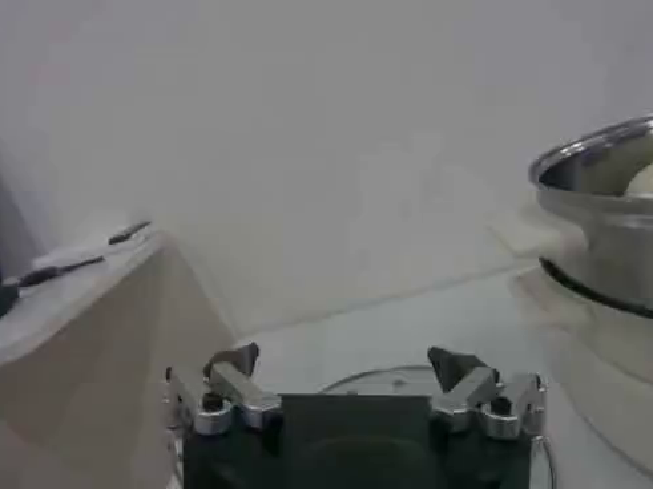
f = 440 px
[request] Out of pixel 518,134 and pixel 41,460, which is closer in?
[reply] pixel 518,134
[request] Of the two, pixel 640,302 and pixel 238,31, which one is farther back?
[reply] pixel 238,31
[request] Taking pixel 607,440 as the closer one, how much farther is pixel 434,49? Report lengths in meters.
[reply] 0.237
[request] What is the true 3D distance from pixel 391,322 to pixel 640,302? Report lengths in meters.
[reply] 0.399
[request] Find the depth of pixel 391,322. Report lengths in meters.
[reply] 0.647
[request] Measure how far pixel 238,31 and pixel 518,134 are from each other. Report lengths in meters.
[reply] 0.420
